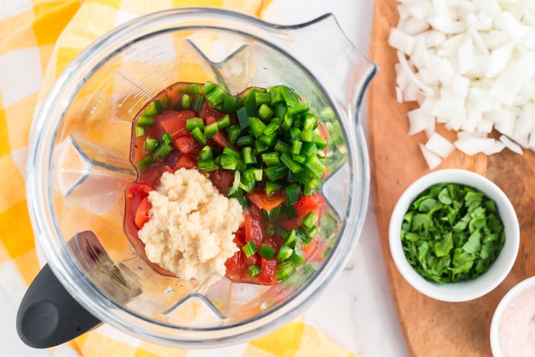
So how far away from us is the bowl of chopped cilantro at 453,234 in this picture? In centimeters, please.

50.8 centimeters

So how far away from us is the blender pitcher at 105,171 in this picture? In centimeters, please.

45.2 centimeters

So how far away from us is the point at 365,45 in this picture? In centimeters, please.

53.0 centimeters

So how far away from us is the white ceramic bowl at 466,285 in this picture? In centimeters, please.

50.8 centimeters

So how far away from us is the onion piece at 412,75 in this picture? In centimeters, please.

51.3 centimeters

